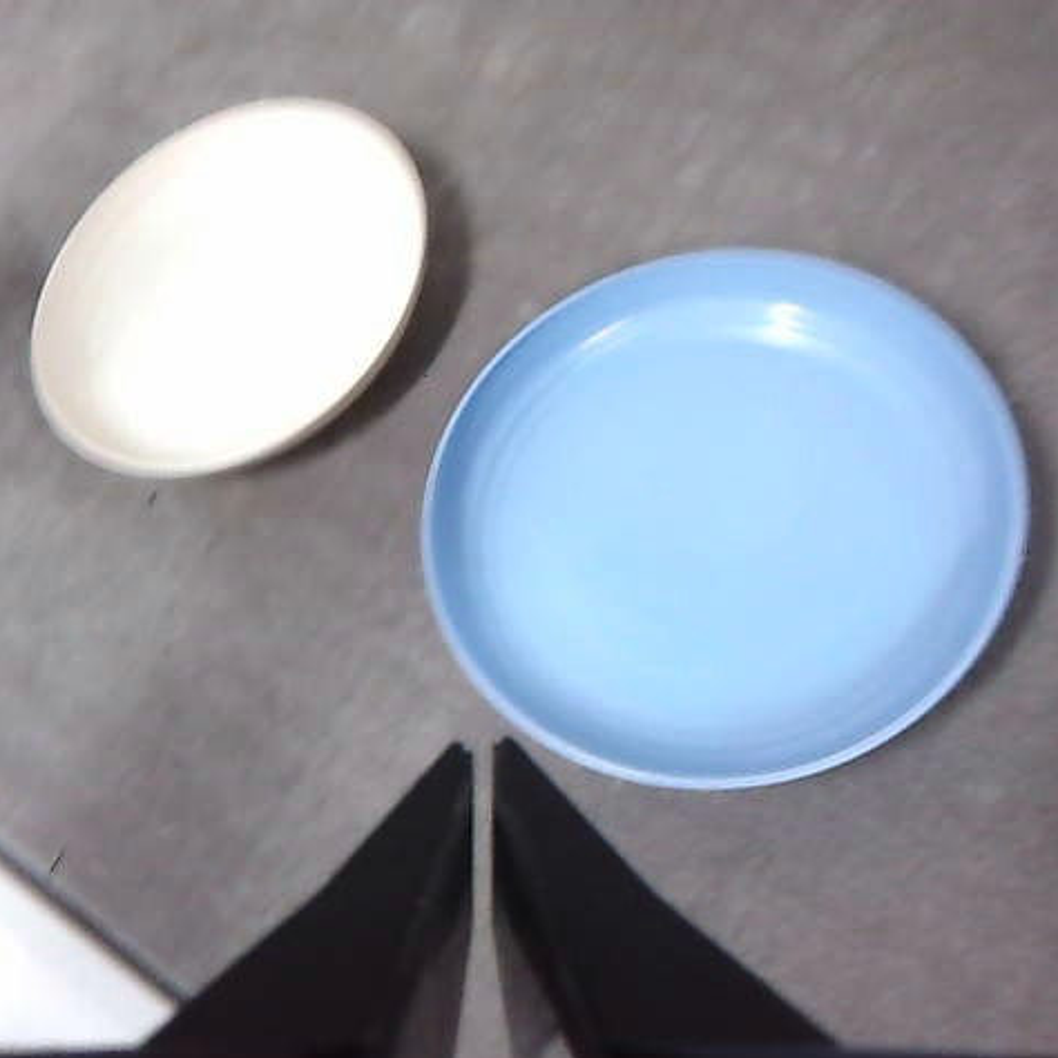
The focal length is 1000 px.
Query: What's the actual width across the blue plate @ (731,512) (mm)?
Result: 200
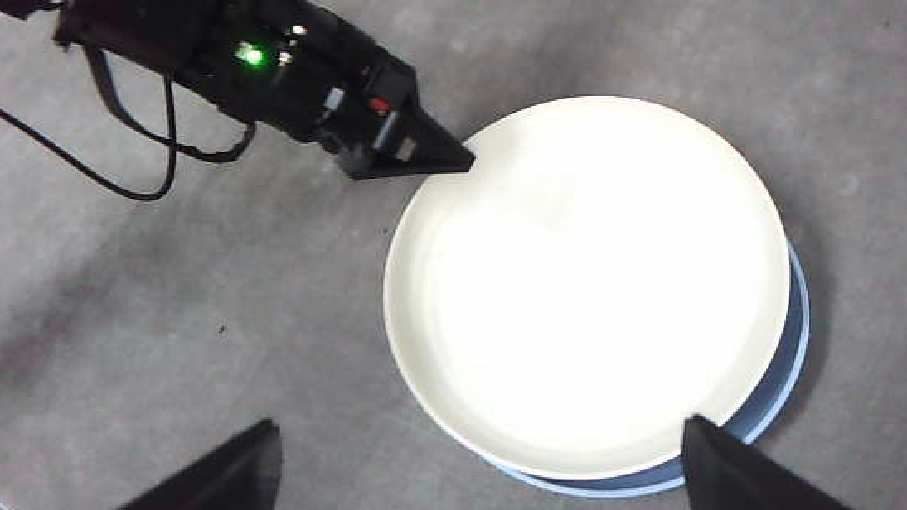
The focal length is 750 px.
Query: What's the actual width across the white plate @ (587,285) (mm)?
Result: 206
